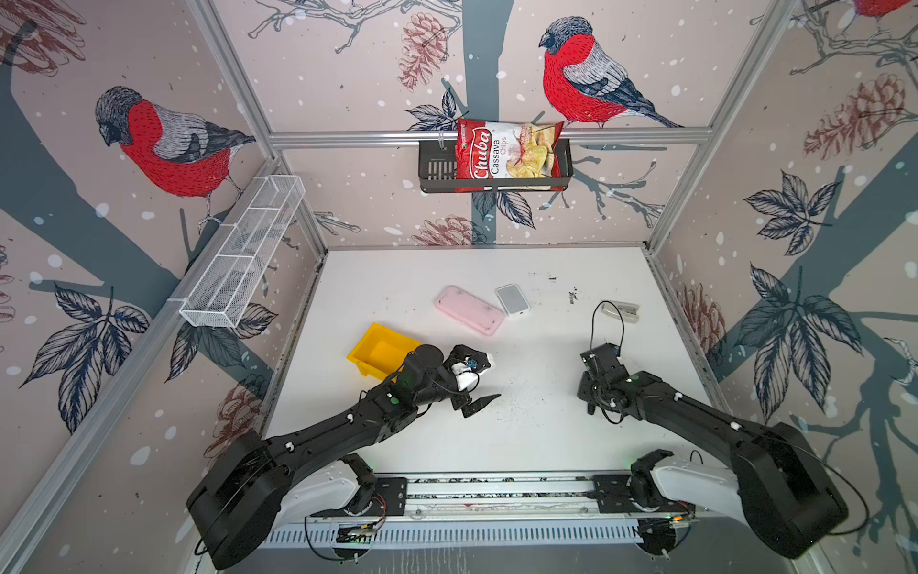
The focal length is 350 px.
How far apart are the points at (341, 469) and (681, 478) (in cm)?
58.7
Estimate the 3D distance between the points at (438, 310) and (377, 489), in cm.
48.2
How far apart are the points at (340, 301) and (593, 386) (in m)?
0.77
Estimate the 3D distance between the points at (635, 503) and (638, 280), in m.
0.66
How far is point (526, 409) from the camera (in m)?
0.87
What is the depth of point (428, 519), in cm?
72.1
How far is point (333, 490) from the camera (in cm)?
58.0
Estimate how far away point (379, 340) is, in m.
1.00
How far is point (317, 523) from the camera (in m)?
0.72
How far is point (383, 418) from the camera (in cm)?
57.6
